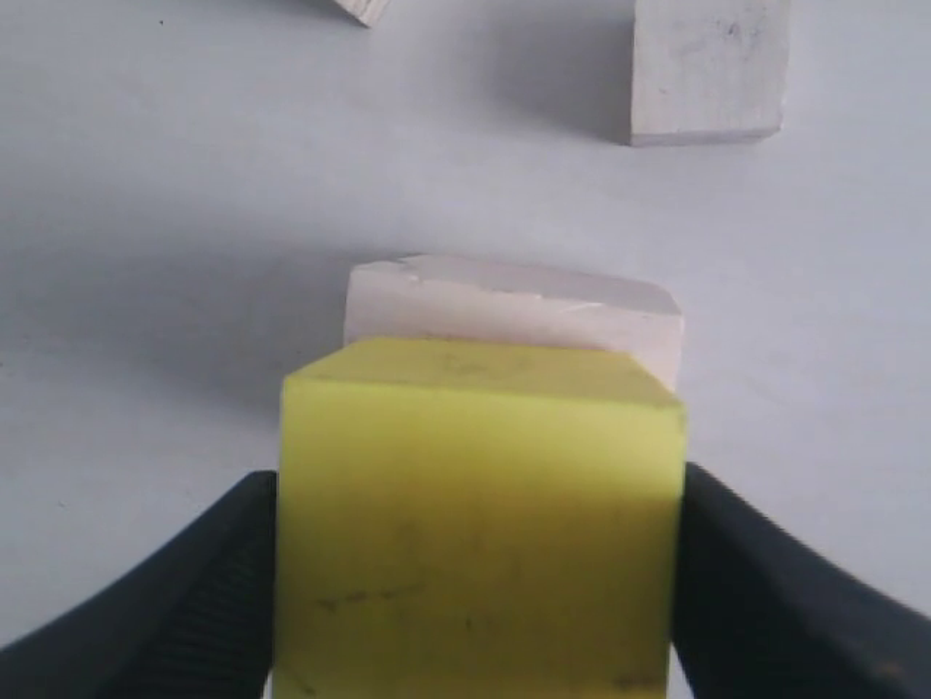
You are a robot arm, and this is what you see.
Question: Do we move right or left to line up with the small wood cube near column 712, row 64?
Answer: right

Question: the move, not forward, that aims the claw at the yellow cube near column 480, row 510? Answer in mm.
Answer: 1 millimetre right, 12 millimetres up

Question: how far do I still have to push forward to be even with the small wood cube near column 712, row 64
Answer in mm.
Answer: 102 millimetres

